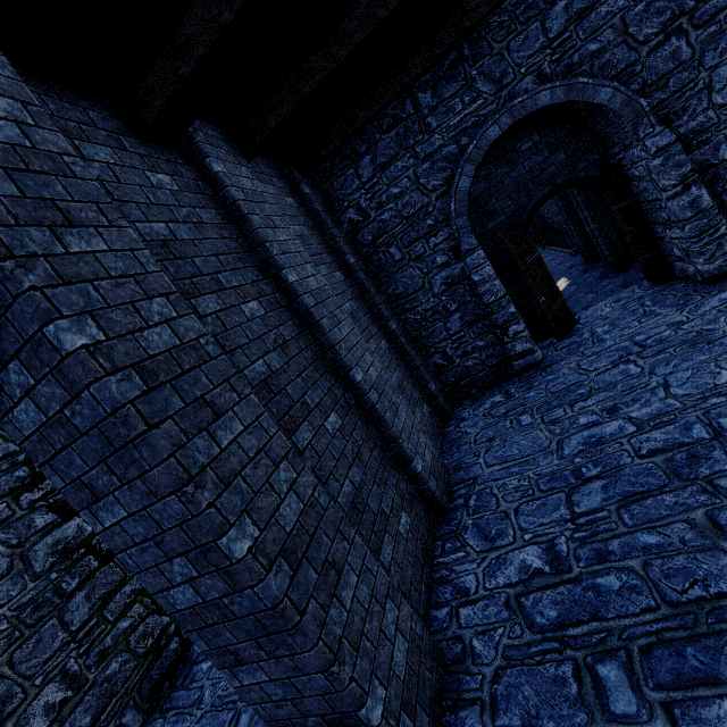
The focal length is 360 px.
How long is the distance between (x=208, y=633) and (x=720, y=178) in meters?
8.86

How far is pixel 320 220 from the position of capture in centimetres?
680

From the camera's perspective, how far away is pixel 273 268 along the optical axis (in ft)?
14.6

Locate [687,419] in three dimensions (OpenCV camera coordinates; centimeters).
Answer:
(364, 63, 408)

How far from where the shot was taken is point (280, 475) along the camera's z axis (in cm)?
272

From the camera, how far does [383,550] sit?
12.1 feet

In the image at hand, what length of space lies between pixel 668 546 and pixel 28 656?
7.01 meters

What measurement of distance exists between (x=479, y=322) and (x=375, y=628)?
19.3ft

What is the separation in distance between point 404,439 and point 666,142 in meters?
6.06

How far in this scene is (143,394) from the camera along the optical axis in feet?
6.99

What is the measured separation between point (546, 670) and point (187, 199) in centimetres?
531

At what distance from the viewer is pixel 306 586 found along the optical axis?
8.00 ft

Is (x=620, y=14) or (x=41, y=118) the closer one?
(x=41, y=118)

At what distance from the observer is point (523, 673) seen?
2875mm

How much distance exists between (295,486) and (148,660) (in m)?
4.93

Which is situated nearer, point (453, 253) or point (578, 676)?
point (578, 676)

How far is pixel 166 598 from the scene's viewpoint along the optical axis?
8.12ft

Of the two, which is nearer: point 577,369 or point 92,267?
point 92,267

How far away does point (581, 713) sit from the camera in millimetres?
2471

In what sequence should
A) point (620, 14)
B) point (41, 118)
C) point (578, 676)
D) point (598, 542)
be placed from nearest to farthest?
1. point (41, 118)
2. point (578, 676)
3. point (598, 542)
4. point (620, 14)

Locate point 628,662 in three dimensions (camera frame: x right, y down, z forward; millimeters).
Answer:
(1866, 2105, 2557)

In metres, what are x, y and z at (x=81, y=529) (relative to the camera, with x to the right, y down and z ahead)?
(-4.16, 2.46, 5.36)

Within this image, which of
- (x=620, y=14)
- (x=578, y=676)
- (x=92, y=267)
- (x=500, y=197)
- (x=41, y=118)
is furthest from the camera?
(x=500, y=197)
